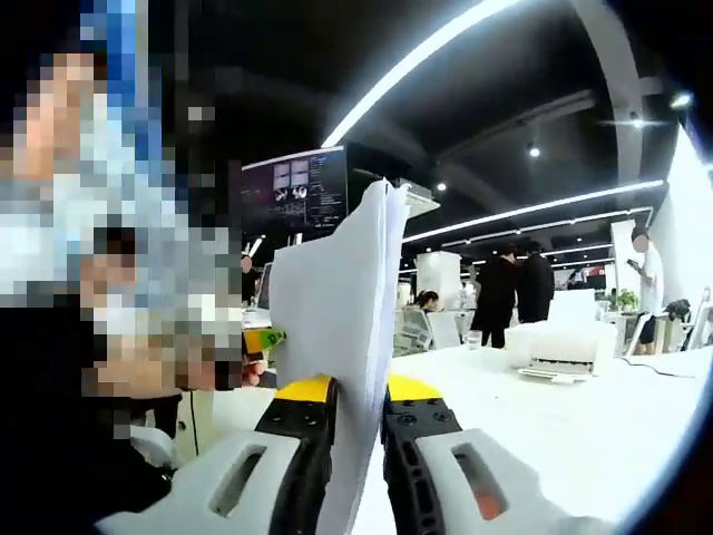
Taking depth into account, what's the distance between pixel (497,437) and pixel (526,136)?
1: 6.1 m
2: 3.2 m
2: 3.2 m
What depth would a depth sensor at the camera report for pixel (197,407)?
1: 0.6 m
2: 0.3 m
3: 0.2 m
2: 0.3 m
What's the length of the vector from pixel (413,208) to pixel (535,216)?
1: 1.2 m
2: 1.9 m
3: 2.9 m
3: 2.9 m
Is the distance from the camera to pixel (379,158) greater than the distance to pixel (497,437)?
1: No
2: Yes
2: Yes
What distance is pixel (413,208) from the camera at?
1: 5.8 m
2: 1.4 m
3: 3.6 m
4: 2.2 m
3: 3.6 m
